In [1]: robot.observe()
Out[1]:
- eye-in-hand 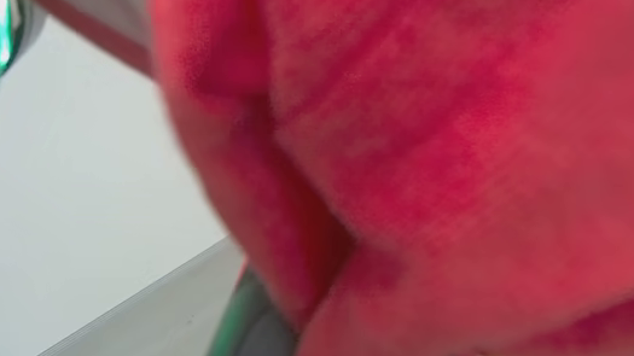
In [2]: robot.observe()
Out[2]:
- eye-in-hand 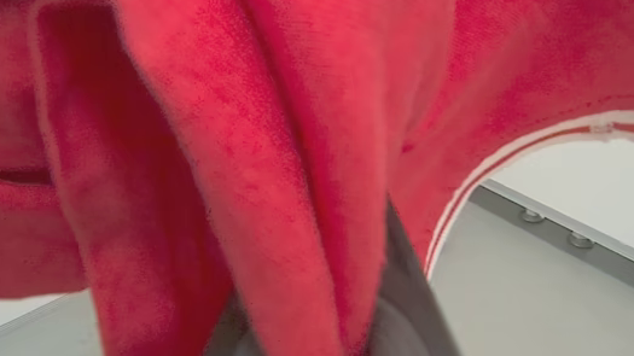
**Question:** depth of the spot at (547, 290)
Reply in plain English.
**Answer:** Close to 858 millimeters.

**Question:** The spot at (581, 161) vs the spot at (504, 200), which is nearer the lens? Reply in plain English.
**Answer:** The spot at (581, 161).

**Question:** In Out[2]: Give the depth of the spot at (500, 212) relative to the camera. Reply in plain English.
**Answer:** It's about 982 millimeters away.

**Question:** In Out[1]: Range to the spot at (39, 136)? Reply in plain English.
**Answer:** Depth: 652 millimeters.

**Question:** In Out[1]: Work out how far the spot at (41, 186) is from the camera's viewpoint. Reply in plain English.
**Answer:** Estimated at 677 millimeters.

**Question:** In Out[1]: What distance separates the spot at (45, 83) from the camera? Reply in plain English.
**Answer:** It's 632 millimeters away.

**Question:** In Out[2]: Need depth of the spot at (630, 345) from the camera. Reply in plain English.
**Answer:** Looks like 771 millimeters.

